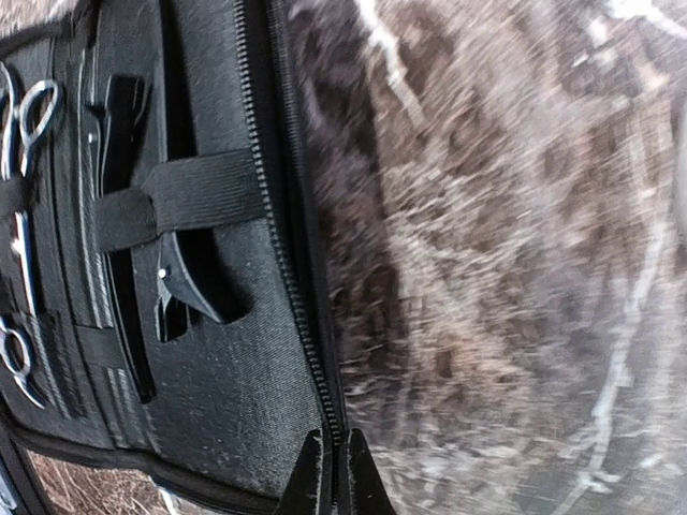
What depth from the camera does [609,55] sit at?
0.109 meters

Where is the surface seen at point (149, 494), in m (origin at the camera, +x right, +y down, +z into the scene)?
(-0.098, 0.125, 0.150)

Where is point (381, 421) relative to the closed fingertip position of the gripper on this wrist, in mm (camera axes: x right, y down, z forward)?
(19, 12, 41)

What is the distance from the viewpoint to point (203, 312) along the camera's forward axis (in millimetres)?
117

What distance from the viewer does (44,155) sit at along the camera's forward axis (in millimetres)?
127

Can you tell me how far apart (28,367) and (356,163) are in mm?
190

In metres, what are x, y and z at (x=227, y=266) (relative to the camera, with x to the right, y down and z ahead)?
(-0.037, 0.003, 0.124)

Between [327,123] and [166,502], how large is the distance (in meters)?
0.197

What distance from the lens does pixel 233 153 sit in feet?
0.367

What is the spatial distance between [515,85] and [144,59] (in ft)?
0.472

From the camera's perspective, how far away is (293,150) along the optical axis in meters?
0.112

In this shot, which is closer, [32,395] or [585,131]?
[585,131]

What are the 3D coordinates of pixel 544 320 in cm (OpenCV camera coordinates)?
(8.2, 2.4, 12.5)

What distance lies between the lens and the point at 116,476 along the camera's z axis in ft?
0.495

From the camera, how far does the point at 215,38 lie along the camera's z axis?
0.378 feet

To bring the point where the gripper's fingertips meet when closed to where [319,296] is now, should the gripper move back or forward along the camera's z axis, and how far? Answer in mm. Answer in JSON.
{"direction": "forward", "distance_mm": 21}

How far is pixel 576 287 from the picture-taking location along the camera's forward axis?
4.84 inches

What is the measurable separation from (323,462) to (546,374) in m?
0.104

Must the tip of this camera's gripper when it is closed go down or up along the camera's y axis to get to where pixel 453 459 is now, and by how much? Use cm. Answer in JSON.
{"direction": "down", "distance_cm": 3.4}

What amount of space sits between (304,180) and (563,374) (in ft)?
0.422

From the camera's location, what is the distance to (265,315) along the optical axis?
4.98 inches

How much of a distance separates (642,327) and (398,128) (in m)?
0.138

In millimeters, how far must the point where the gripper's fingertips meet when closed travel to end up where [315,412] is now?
36

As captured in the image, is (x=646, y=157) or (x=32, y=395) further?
(x=32, y=395)
